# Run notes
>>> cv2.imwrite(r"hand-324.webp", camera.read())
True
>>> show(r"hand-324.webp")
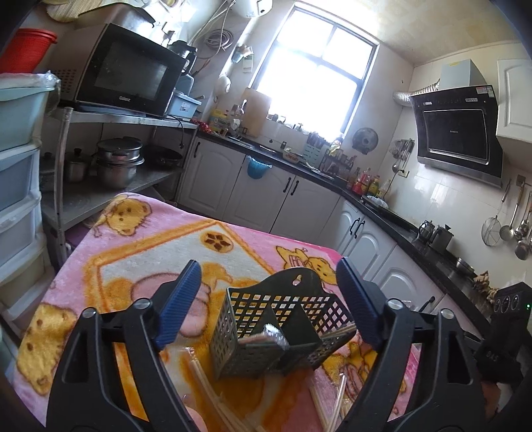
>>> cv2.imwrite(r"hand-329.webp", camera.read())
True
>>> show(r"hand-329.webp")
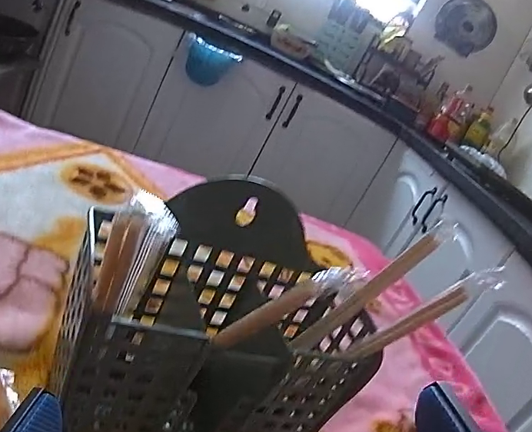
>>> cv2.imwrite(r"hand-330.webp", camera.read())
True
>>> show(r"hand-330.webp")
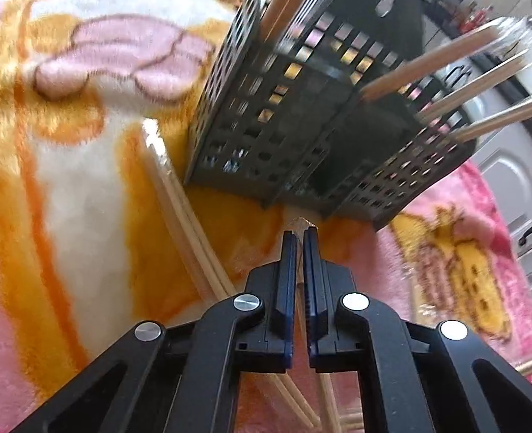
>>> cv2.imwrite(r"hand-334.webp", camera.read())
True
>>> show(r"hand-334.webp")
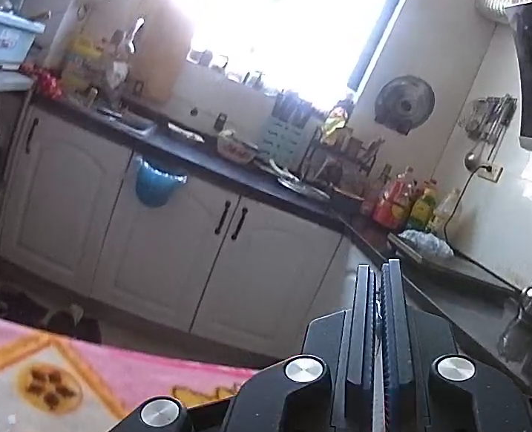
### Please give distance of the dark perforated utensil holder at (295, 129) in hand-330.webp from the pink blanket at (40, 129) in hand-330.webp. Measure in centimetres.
16.1

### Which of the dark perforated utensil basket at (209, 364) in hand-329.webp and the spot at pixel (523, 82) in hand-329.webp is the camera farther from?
spot at pixel (523, 82) in hand-329.webp

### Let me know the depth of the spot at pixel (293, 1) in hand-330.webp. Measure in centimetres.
9.3

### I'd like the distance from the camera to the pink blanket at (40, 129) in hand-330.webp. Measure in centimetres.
15.7

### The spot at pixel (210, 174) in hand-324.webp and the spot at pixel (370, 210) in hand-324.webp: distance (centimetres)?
117.6

